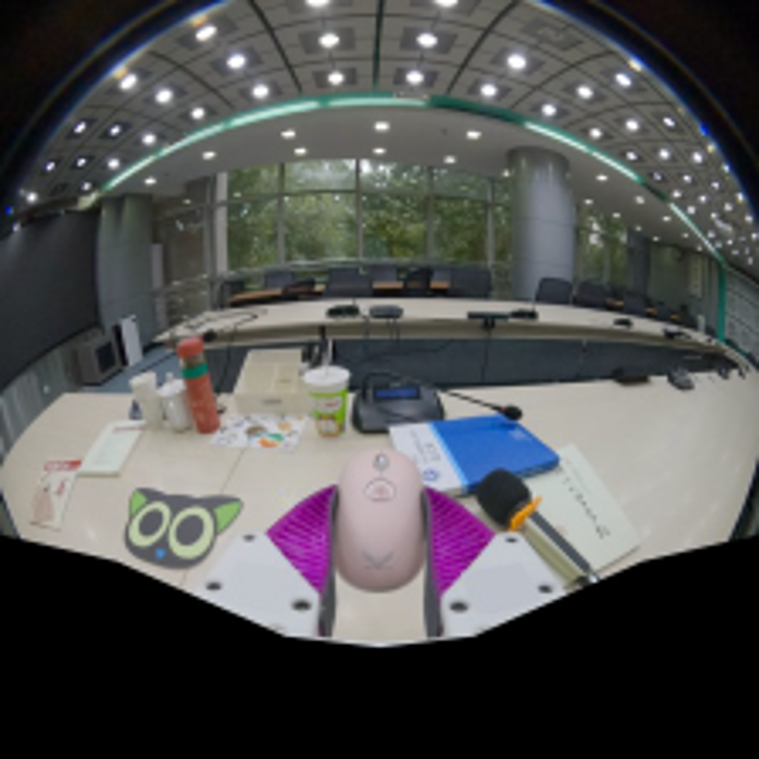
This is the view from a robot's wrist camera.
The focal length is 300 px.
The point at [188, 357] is 19 cm above the table.
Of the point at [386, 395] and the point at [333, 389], the point at [333, 389] is higher.
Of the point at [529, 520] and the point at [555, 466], the point at [555, 466] is lower.
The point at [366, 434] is 0 cm above the table.
